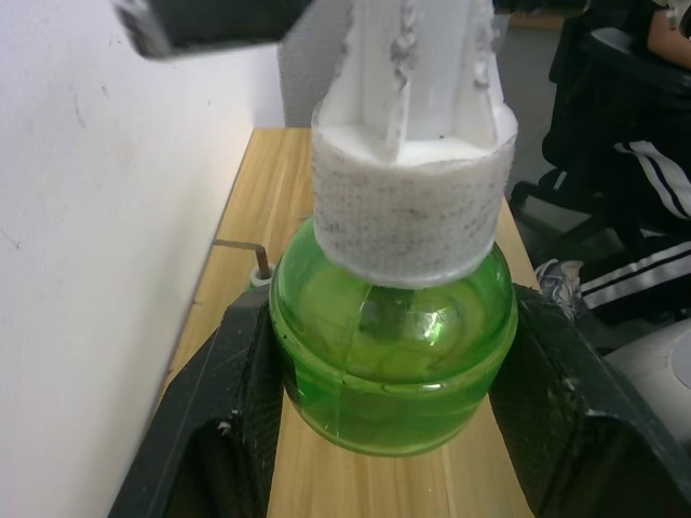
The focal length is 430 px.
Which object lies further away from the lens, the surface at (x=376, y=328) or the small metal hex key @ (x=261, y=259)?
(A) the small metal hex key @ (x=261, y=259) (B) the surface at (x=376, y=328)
A
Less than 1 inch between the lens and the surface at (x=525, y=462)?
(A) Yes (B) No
B
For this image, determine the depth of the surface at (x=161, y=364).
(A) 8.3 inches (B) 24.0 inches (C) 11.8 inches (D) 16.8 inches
C
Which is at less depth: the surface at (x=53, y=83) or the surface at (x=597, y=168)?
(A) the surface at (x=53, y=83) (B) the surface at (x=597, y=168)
A
